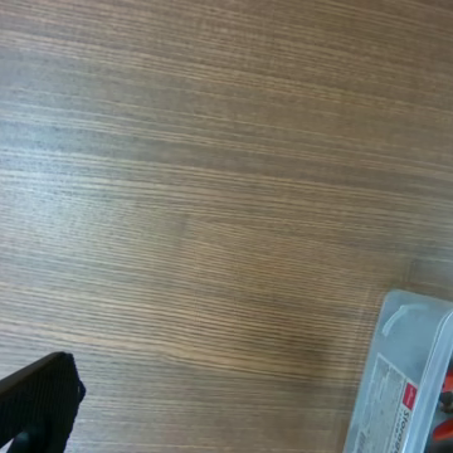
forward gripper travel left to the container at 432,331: 9.5 centimeters.
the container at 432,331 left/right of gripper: Right.
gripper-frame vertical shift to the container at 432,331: Down 6.8 centimeters.
